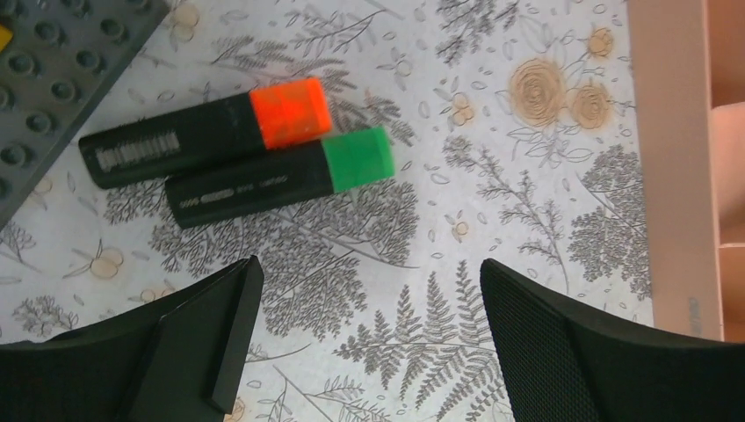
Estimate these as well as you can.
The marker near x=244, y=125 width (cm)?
About 2.6 cm.
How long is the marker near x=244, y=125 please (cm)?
About 10.4 cm.
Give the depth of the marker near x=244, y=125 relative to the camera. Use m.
About 0.167 m.
